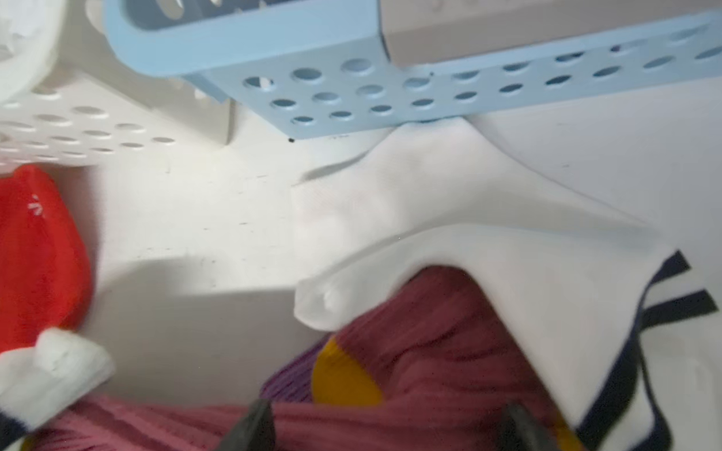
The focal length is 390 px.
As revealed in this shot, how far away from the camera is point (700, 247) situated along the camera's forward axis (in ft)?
0.41

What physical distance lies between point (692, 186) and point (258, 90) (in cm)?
14.7

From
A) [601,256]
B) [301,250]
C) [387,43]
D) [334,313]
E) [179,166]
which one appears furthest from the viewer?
[179,166]

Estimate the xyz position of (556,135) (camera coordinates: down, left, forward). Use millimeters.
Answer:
(-32, -74, 141)

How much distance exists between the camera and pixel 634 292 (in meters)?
0.10

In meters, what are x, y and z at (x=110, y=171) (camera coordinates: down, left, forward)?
(-0.025, 0.119, 0.190)

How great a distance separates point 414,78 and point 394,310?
0.06 m

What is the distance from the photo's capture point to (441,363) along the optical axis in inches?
4.08

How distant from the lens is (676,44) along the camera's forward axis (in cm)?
10.2

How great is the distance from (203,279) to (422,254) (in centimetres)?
10.6

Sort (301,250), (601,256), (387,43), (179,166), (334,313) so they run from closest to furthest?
(387,43) < (601,256) < (334,313) < (301,250) < (179,166)

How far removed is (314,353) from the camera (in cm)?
14.9

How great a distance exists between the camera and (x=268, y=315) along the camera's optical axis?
161 mm

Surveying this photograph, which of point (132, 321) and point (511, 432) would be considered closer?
point (511, 432)

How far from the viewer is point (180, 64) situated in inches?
3.29

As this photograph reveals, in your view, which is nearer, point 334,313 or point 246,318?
point 334,313

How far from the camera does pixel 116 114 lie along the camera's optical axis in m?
0.13

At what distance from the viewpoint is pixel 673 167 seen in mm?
129

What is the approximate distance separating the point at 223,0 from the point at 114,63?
0.128 feet

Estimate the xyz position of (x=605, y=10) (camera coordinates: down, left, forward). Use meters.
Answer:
(-0.037, -0.045, 0.067)

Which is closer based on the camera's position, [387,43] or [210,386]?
[387,43]

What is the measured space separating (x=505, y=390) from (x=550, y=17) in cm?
8.2

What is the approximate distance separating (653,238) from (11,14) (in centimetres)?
29.7
